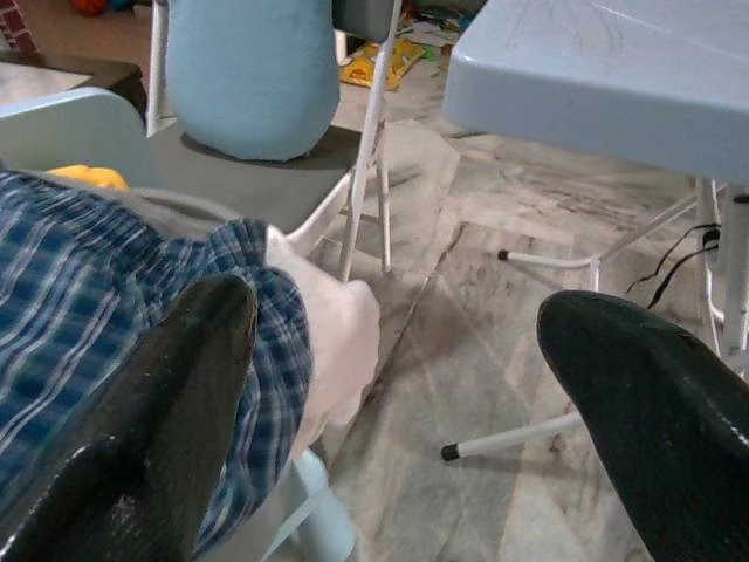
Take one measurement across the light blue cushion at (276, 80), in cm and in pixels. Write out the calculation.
True size ≈ 28.7 cm
Edge pixels: (166, 80), (337, 80)
Size in the image = 337 - 166 = 171 px
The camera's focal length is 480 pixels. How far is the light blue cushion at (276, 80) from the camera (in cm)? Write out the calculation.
Depth = focal length × true size / size in the image = 480 × 28.7 / 171 = 80.6 cm
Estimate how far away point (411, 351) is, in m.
1.04
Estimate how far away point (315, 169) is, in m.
0.80
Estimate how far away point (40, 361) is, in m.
0.19
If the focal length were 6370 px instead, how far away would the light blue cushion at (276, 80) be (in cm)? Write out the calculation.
Depth = focal length × true size / size in the image = 6370 × 28.7 / 171 = 1069.1 cm
